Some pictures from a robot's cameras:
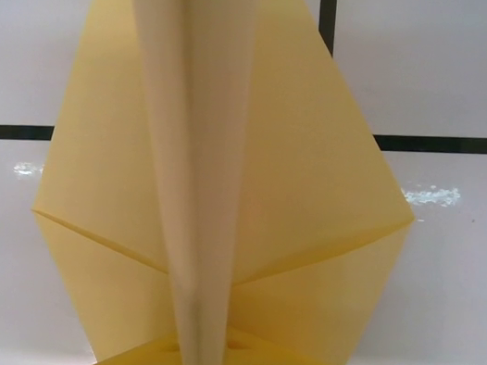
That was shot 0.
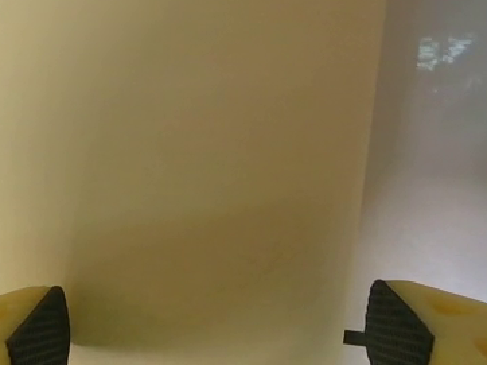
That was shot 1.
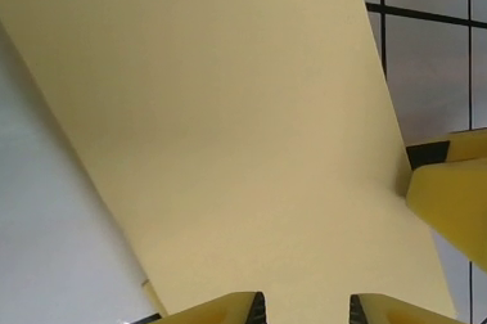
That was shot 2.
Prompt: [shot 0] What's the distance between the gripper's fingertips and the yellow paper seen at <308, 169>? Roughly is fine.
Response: 0.05 meters

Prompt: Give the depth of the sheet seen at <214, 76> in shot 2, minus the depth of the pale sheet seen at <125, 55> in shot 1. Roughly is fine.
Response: 0.05 meters

